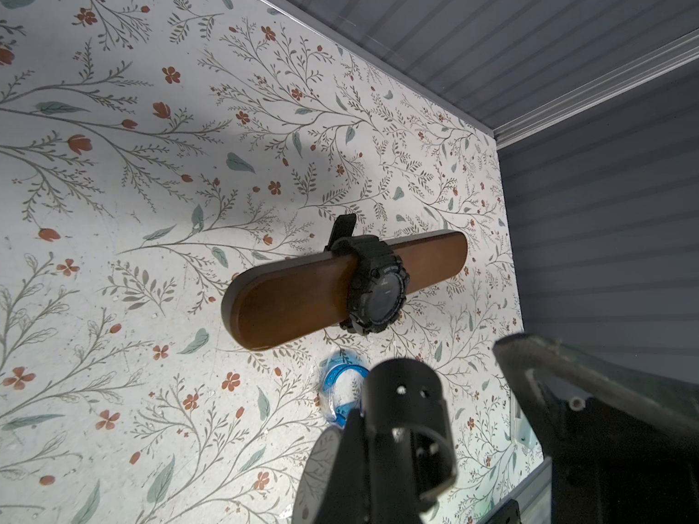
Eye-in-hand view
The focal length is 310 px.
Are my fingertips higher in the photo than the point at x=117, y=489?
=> Yep
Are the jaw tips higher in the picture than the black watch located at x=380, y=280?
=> Nope
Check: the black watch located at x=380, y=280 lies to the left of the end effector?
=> Nope
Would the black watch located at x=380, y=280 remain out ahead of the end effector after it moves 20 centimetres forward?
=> Nope
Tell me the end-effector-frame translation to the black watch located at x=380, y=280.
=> 1.4 centimetres right / 2.5 centimetres down / 11.6 centimetres forward
